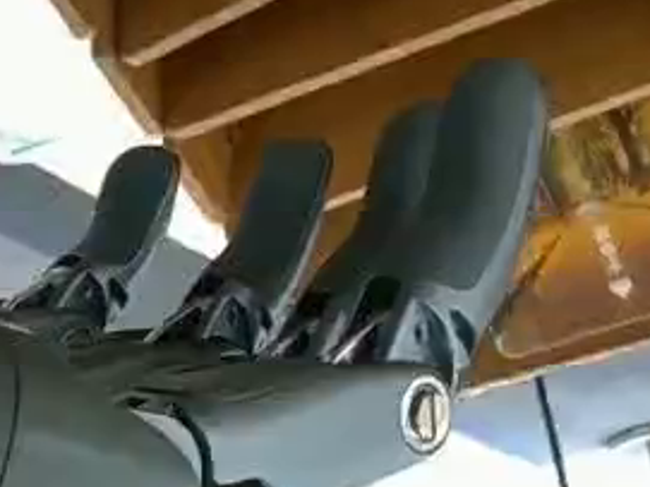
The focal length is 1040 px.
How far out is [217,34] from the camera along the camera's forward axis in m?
0.205

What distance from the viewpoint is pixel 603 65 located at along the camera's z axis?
192 mm

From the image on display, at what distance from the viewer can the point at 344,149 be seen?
0.699 ft

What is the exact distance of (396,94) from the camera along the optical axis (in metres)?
0.211

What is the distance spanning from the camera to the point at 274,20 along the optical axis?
199 mm

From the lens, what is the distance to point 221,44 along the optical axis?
8.00 inches

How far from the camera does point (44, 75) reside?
0.964 feet

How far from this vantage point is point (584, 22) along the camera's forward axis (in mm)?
196

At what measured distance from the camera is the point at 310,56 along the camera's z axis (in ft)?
0.632
